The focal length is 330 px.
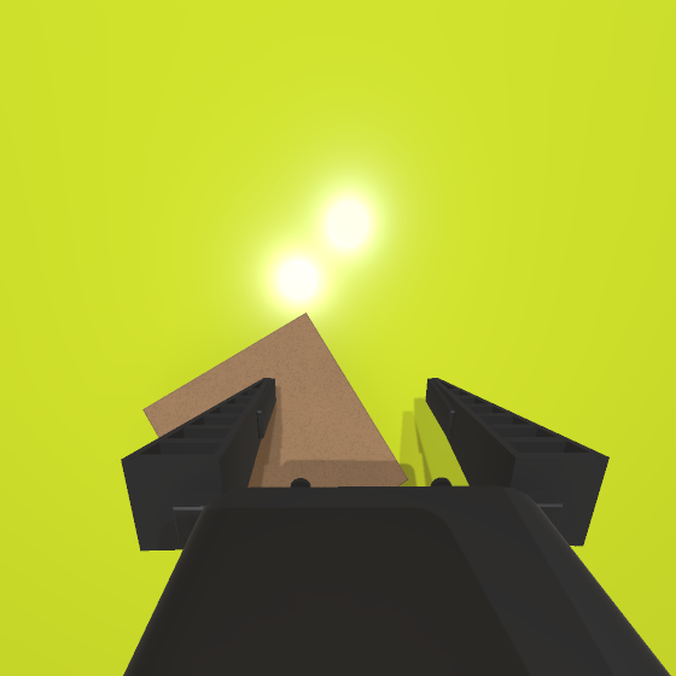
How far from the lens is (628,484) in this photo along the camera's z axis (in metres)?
0.191

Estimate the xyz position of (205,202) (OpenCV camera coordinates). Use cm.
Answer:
(-7.9, -8.1, 19.5)

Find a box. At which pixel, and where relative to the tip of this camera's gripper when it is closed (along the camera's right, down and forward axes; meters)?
[303, 415], offset (-0.024, 0.015, 0.009)

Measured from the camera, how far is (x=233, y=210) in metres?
0.195

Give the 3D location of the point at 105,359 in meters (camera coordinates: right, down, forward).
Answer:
(-0.130, 0.012, 0.183)

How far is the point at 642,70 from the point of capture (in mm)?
219

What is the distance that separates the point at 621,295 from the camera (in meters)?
0.202

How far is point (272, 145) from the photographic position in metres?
0.200

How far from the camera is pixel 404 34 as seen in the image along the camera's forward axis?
213 millimetres

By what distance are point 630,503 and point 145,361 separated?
0.290 metres

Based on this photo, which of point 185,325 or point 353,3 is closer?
point 185,325

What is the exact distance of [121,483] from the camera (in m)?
0.177

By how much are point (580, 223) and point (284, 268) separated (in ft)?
0.614

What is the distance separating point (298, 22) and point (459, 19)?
106 mm

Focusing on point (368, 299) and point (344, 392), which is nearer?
point (344, 392)

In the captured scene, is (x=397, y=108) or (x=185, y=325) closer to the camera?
(x=185, y=325)

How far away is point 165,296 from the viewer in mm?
188

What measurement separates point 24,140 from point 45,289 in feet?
0.299
